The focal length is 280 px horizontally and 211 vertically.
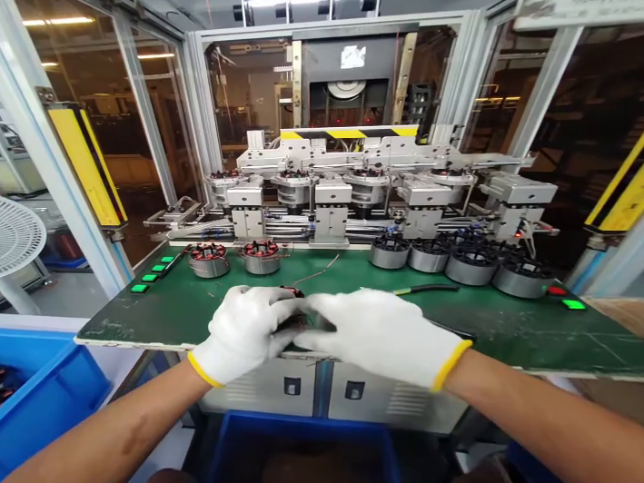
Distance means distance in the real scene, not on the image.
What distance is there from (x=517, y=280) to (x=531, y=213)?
15.9 centimetres

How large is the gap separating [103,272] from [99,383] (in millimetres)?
255

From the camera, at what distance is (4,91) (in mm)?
292

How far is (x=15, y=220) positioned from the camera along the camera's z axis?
54.4cm

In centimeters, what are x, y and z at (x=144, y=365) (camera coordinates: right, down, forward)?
(-36.5, 33.6, 55.7)

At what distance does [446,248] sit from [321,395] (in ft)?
2.21

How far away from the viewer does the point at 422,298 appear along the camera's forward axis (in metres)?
0.48

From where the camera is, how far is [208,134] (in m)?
1.03

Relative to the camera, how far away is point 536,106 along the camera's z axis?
0.73 m

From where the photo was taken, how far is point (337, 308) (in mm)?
277

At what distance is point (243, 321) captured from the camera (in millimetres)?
303

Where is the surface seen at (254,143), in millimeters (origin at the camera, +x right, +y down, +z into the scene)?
(-170, -324, 667)

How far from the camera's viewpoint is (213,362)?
29.8 centimetres

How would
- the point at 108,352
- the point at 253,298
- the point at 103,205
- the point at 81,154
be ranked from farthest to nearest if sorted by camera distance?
the point at 108,352, the point at 103,205, the point at 81,154, the point at 253,298

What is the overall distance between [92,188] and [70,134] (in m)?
0.11

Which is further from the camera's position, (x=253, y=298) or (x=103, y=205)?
(x=103, y=205)

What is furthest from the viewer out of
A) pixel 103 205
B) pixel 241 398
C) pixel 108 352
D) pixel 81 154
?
pixel 241 398

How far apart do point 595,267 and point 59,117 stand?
0.90m

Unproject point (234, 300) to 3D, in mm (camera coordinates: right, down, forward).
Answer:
(-106, 92, 333)

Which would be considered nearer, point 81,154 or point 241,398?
point 81,154

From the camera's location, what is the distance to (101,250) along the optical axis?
0.49m

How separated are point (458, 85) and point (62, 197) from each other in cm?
120.6
